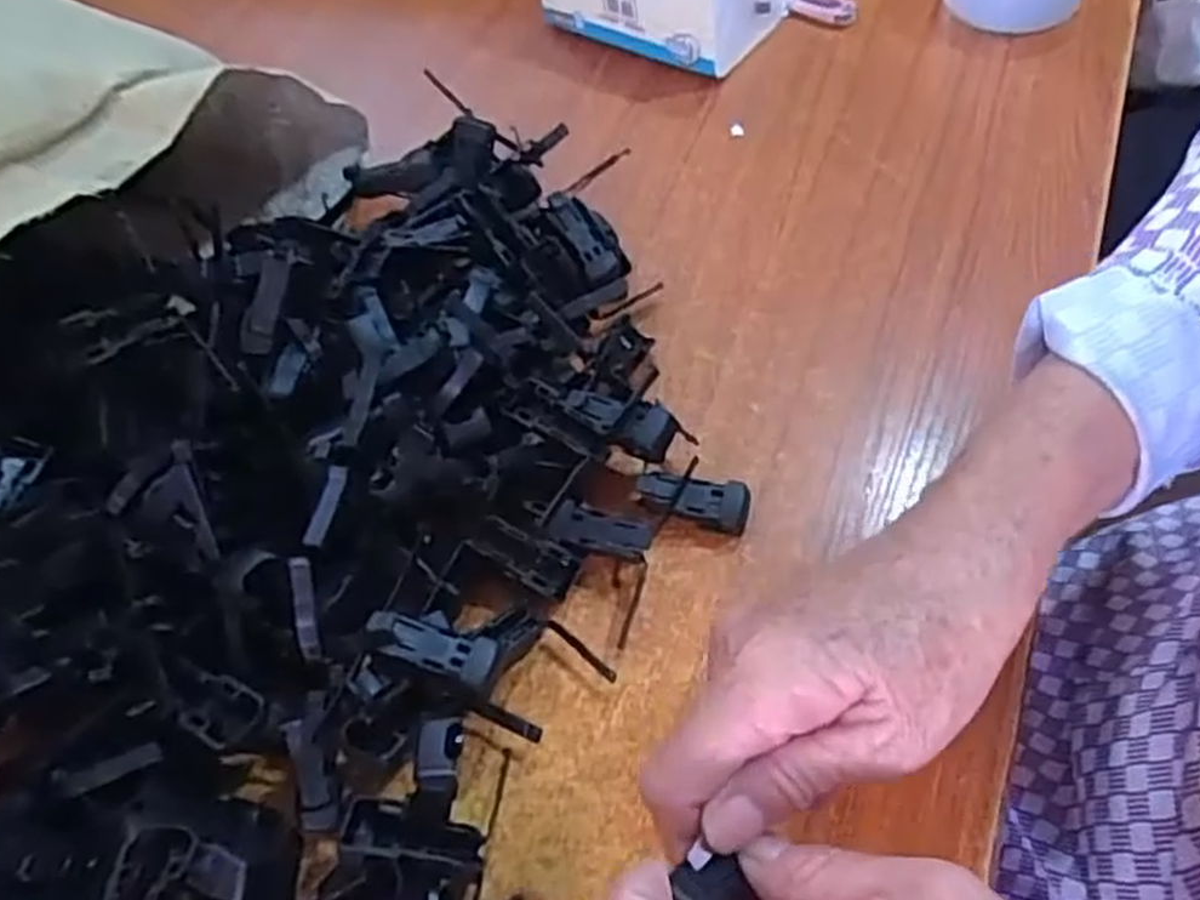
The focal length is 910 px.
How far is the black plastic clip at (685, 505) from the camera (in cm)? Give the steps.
Edge pixels: (635, 487), (751, 505)
Real span ≈ 5.1 cm
Apparent span = sqrt((751 - 635)^2 + (505 - 487)^2) = 117 px
Distance from the camera = focal length * real span / apparent span = 910 * 5.1 / 117 = 39.7 cm
